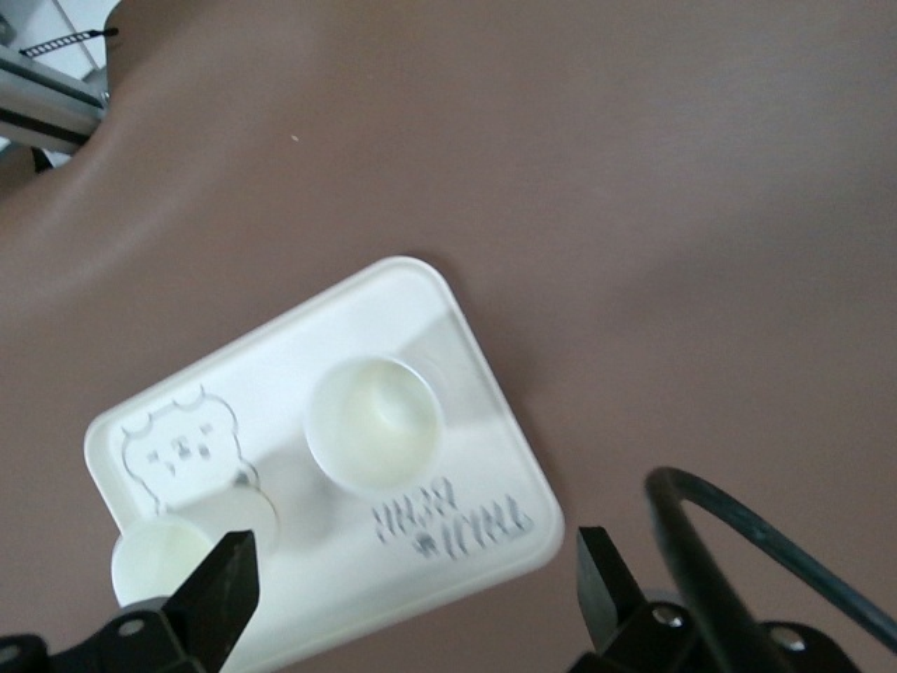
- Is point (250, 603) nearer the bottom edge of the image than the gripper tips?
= yes
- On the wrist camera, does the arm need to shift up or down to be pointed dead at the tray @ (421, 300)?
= up
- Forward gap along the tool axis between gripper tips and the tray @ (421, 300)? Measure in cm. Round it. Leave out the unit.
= 20
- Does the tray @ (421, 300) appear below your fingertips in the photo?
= no
